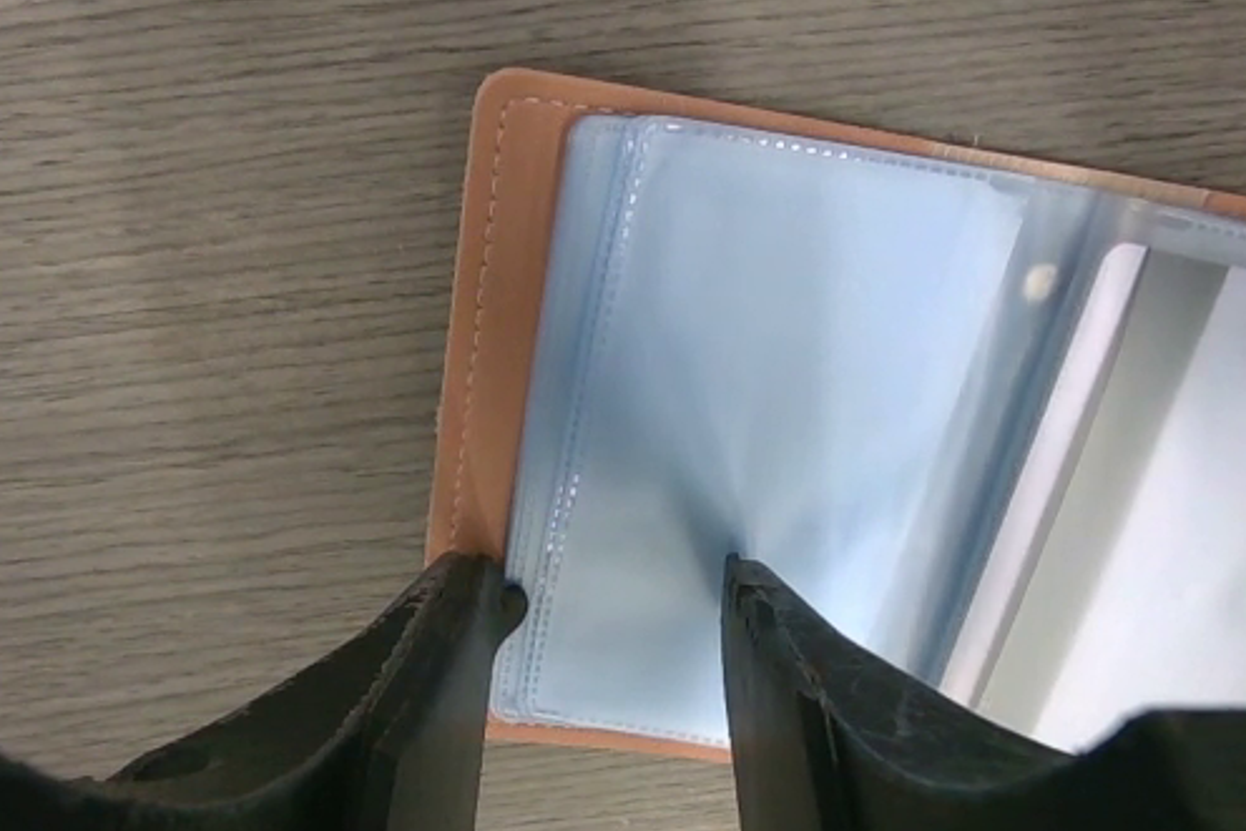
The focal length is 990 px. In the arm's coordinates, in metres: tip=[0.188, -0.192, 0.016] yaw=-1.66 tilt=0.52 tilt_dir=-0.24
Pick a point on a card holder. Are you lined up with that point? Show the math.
Card holder: pixel (802, 357)
Going straight down, the gripper lands at: (605, 581)
Error right in the picture ≈ 0.027 m
Error up in the picture ≈ 0.036 m
Picture right, in the arm's axes = (cos(yaw), sin(yaw)) = (cos(-1.66), sin(-1.66)) = (-0.089, -0.996)
Picture up, in the arm's axes = (-sin(yaw), cos(yaw)) = (0.996, -0.089)
Move = error right · picture right + error up · picture up = 0.027 · (-0.089, -0.996) + 0.036 · (0.996, -0.089) = (0.033, -0.030) m
Target = tip + move = (0.188, -0.192) + (0.033, -0.030) = (0.221, -0.222) m
Length of the move = √(0.033² + (-0.030)²) = 0.045 m
Lined up (within 0.02 m)? 0.045 ≥ 0.02, so no
